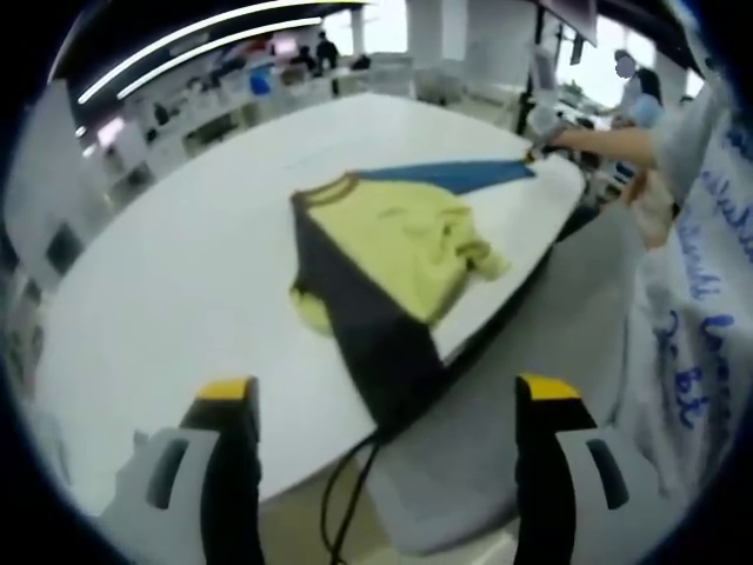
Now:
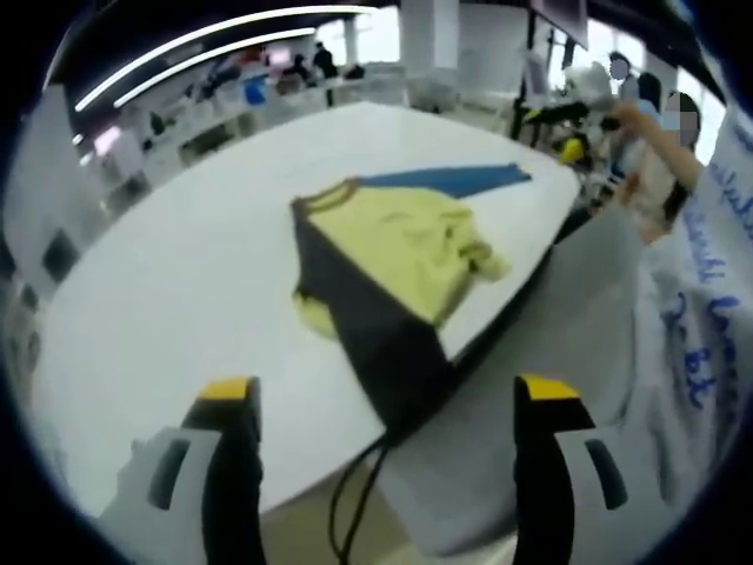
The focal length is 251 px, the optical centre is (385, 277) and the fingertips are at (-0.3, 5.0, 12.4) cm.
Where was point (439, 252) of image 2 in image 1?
[436, 250]
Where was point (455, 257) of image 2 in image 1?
[453, 255]
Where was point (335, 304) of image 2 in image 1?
[332, 301]
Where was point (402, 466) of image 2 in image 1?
[392, 465]
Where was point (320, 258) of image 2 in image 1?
[318, 253]
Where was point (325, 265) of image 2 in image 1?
[323, 261]
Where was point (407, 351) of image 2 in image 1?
[400, 350]
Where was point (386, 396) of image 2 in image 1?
[379, 394]
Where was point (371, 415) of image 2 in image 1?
[363, 412]
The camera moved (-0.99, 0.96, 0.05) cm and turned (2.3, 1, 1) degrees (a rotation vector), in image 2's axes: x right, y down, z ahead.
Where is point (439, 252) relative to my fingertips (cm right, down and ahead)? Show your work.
In image 1: (436, 250)
Lens distortion: small
Corrected for the turn = (436, 250) rotated by (-2.3, -1, -1) degrees = (431, 259)
Parallax in x = 431 - 439 = -8 px, too small to triangulate
Estimated depth ≈ 33.2 cm
Right of the camera = (x - centre x) × depth / focal length = (439 - 385) × 33.2 / 251 = 7.1 cm
Down from the camera = (y - centre y) × depth / focal length = (252 - 277) × 33.2 / 251 = -3.3 cm
Offset = (right, down, depth) - fingertips = (7.1, -3.3, 33.2) - (-0.3, 5.0, 12.4) = (7.4, -8.3, 20.8) cm
If I closed now, would that point be between the fingertips? no
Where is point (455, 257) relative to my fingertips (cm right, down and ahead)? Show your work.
In image 1: (453, 255)
Lens distortion: small
Corrected for the turn = (453, 255) rotated by (-2.3, -1, -1) degrees = (448, 264)
Parallax in x = 448 - 455 = -7 px, too small to triangulate
Estimated depth ≈ 32.0 cm
Right of the camera ≈ 9.2 cm
Down from the camera ≈ -2.6 cm
Offset = (right, down, depth) - fingertips = (9.2, -2.6, 32.0) - (-0.3, 5.0, 12.4) = (9.5, -7.6, 19.6) cm
If I closed now, would that point be between the fingertips? no
